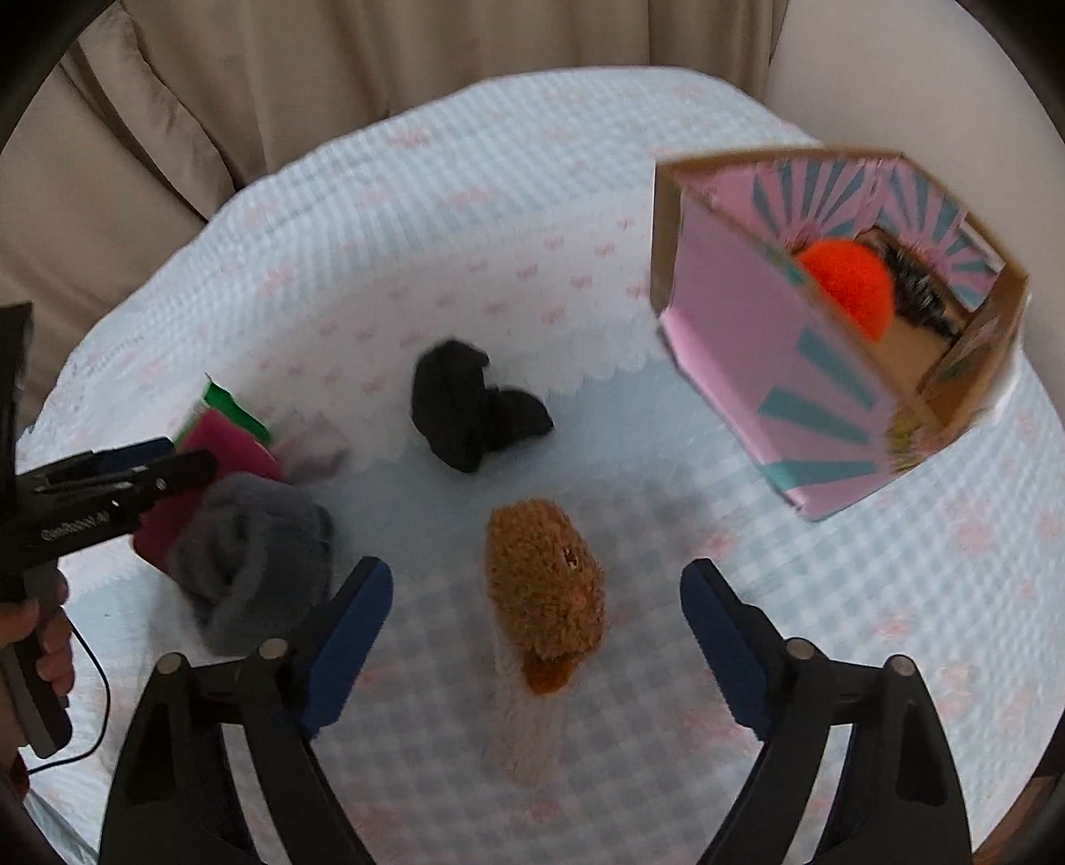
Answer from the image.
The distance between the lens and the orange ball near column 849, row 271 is 0.158 metres.
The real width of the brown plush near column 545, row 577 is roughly 0.044 metres.
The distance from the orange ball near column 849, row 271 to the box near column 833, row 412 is 0.110 metres.
